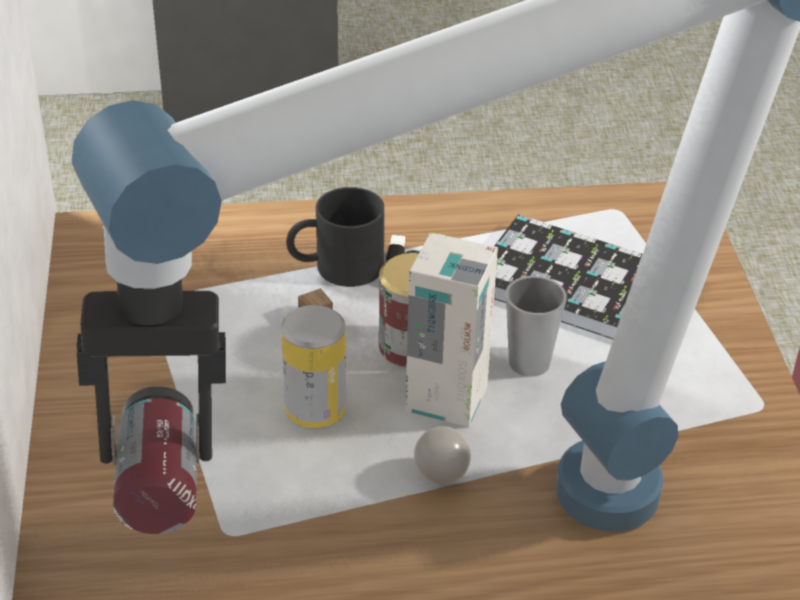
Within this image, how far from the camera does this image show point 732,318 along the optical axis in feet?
5.665

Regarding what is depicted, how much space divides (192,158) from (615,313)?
798mm

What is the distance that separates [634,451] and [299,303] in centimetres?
46.6

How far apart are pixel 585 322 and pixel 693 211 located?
440 mm

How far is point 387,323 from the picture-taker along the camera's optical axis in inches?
63.82

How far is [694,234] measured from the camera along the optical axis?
1.287 meters

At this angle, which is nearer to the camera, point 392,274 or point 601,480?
point 601,480

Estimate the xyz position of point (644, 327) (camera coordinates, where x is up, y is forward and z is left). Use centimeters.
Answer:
(-2.5, 134.9, -22.1)

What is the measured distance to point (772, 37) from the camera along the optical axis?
1180 millimetres

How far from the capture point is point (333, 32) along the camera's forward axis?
3.478 m

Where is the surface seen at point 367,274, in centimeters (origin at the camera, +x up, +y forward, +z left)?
(3.0, 175.4, 3.8)

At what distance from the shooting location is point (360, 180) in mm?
3508

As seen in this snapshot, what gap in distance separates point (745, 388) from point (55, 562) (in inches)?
29.63

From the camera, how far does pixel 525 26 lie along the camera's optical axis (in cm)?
108.3

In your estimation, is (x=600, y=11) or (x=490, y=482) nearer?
(x=600, y=11)

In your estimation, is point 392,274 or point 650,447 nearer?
point 650,447

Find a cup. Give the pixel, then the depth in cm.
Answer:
[533, 323], 158.4 cm

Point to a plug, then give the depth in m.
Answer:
(395, 247), 1.789 m

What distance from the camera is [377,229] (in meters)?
1.724
